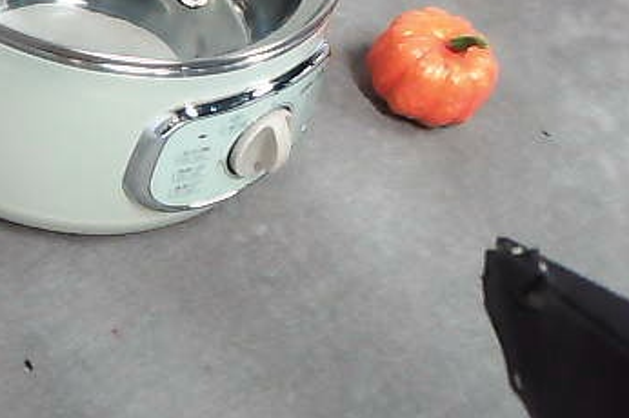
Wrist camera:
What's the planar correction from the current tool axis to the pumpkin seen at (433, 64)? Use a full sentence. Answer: To line the gripper up with the pumpkin seen at (433, 64) in its own frame, it should move 140 mm to the right and 88 mm down.
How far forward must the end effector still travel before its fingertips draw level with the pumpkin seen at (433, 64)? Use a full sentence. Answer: The gripper's remaining advance to be level with the pumpkin seen at (433, 64) is 380 mm.
